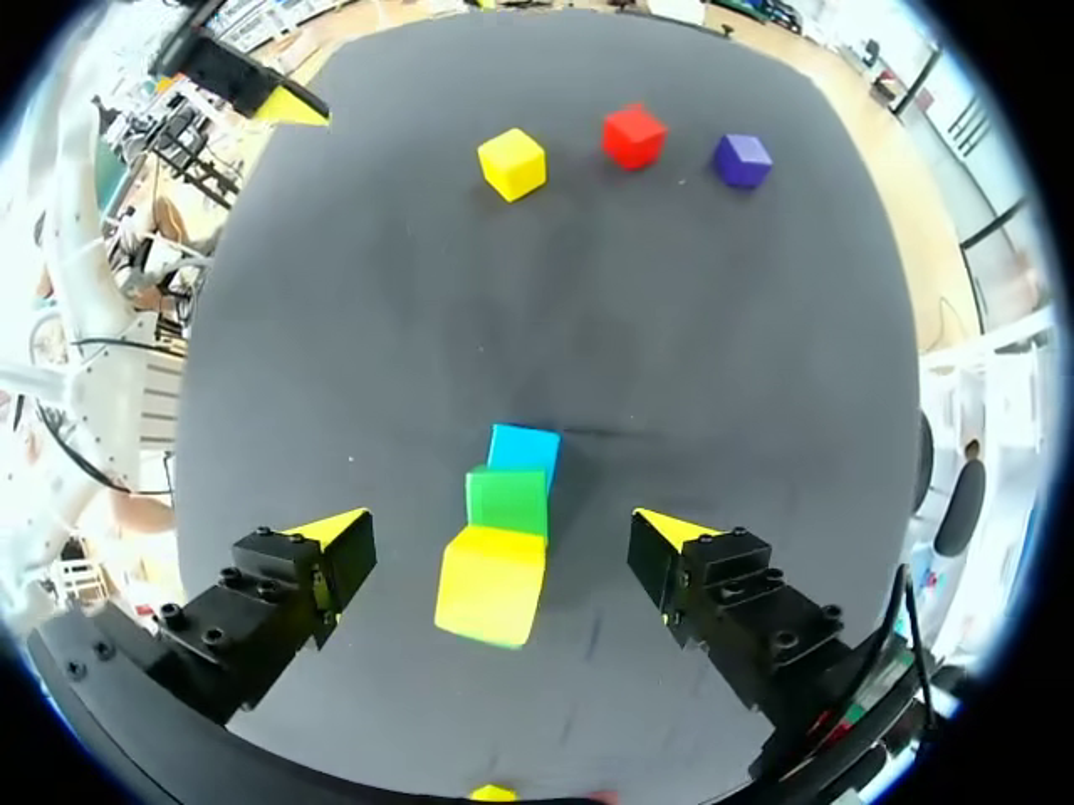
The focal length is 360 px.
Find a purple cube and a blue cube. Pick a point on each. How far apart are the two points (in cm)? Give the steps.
Purple cube: pixel (744, 163), depth ≈ 16.4 cm
Blue cube: pixel (521, 448), depth ≈ 15.8 cm
Offset in the image plane ≈ 23.5 cm
Depth offset = 16.4 - 15.8 = 0.6 cm
Total distance = √(offset in the image plane² + depth offset²) = √(23.5² + 0.6²) = 23.5 cm
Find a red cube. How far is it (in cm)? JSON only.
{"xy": [635, 135], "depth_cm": 17.1}
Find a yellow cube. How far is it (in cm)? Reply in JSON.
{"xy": [512, 158], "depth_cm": 17.6}
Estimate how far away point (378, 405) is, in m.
0.20
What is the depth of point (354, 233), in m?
0.22
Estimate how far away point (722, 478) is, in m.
0.17
